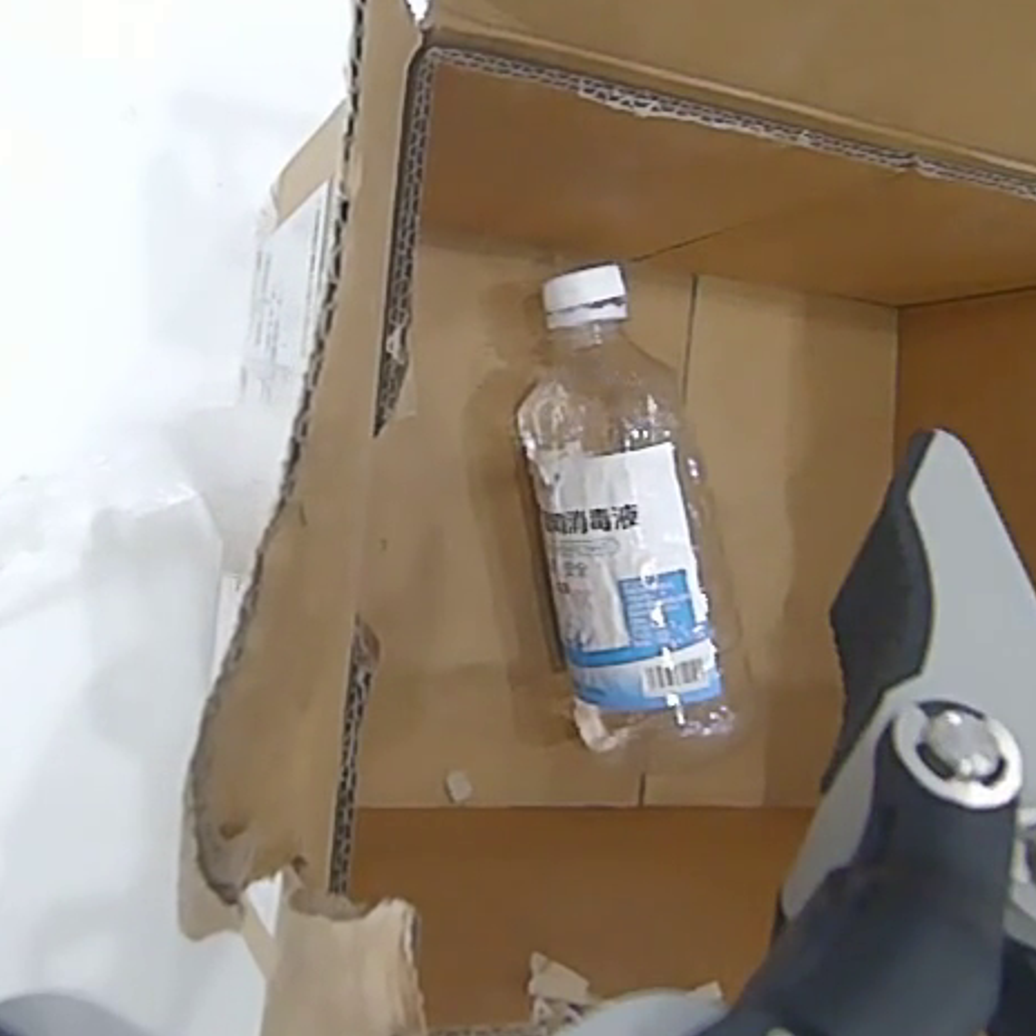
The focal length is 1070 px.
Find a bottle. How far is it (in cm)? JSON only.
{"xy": [617, 481], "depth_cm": 38.0}
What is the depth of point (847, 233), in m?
0.36
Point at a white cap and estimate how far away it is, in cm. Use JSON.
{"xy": [588, 293], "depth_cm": 40.2}
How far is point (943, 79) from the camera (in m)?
0.26
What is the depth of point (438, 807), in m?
0.41
